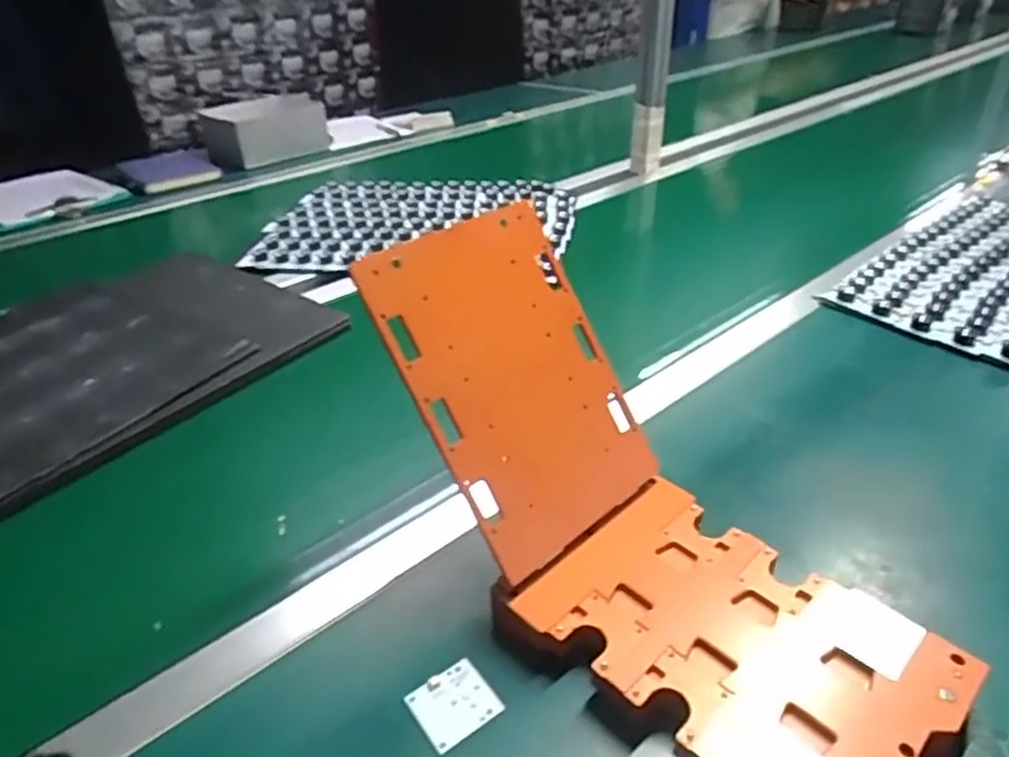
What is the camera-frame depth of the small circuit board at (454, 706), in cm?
43.0
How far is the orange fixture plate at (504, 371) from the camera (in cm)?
48.2
